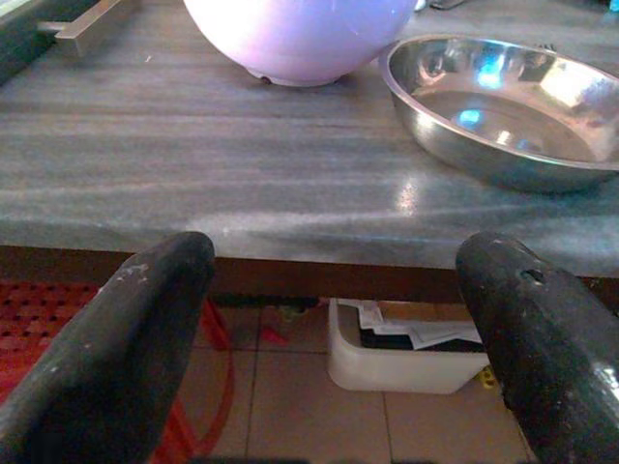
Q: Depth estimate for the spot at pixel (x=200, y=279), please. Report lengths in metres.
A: 0.091
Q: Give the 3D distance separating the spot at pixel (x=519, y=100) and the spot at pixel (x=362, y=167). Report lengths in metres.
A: 0.118
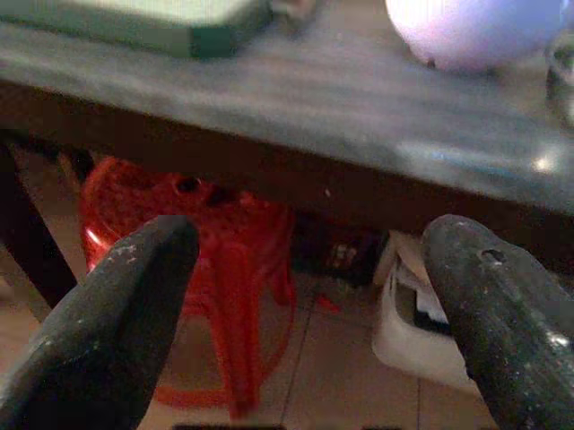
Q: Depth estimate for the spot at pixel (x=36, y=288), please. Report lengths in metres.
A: 0.565
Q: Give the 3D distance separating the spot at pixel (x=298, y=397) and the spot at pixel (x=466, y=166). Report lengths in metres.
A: 0.726
